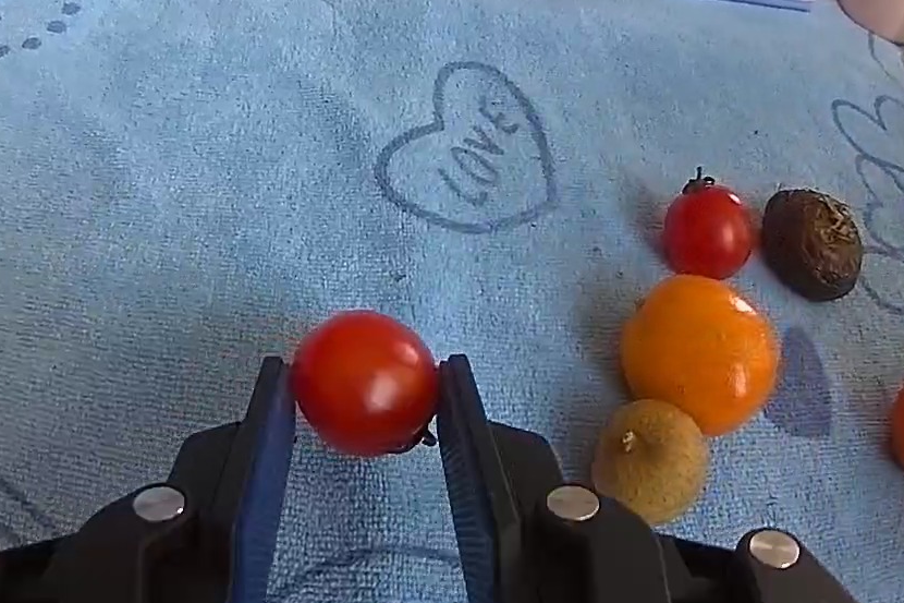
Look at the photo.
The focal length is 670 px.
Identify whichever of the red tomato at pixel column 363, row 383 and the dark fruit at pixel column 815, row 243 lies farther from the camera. dark fruit
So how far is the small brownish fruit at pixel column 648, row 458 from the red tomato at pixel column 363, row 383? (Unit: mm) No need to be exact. 64
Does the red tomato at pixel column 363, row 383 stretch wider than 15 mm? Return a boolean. True
